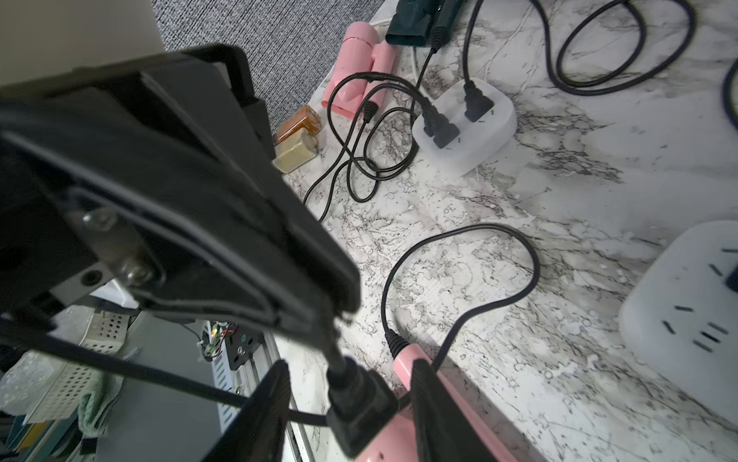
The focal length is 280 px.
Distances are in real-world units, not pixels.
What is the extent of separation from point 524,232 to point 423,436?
0.798 feet

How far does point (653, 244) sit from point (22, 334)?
350mm

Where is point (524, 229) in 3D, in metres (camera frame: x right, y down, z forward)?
(0.149, -0.002, 0.280)

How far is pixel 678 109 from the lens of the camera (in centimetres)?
24.9

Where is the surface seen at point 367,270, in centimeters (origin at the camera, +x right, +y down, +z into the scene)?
(-0.3, 4.7, 36.3)

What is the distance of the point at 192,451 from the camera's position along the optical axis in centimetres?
41.6

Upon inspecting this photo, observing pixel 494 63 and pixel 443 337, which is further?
pixel 494 63

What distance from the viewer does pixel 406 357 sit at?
0.859ft

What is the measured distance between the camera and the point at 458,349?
0.27 m

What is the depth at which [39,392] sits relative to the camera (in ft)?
1.91

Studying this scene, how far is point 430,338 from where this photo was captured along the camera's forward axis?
290mm

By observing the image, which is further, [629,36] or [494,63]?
[494,63]

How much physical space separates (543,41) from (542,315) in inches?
11.95

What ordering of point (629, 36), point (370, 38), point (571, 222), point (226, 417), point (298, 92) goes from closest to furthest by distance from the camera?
point (571, 222) → point (629, 36) → point (226, 417) → point (370, 38) → point (298, 92)

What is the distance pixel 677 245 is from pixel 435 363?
193 millimetres

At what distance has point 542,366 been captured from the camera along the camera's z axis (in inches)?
9.27

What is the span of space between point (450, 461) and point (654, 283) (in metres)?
0.21

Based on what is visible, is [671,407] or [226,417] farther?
[226,417]

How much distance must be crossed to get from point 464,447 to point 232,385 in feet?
1.49

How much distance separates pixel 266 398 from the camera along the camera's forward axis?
7.6 centimetres

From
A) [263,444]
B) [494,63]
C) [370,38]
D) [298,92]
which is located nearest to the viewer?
[263,444]

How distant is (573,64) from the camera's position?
0.31 meters

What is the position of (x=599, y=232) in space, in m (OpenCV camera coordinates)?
(0.193, 0.001, 0.248)
